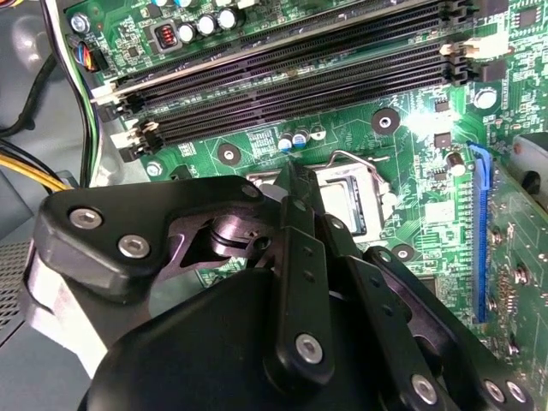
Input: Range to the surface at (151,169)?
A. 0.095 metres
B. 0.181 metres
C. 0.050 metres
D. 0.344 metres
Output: B
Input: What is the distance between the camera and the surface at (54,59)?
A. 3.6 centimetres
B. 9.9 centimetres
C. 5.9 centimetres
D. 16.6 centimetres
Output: D
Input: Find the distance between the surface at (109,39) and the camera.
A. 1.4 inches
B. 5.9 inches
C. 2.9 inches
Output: B
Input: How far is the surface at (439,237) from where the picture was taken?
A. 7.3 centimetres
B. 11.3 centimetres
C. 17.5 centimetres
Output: C
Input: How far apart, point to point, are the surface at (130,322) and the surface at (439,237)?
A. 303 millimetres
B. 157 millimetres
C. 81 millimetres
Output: B
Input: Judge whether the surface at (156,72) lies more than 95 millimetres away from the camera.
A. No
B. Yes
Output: B
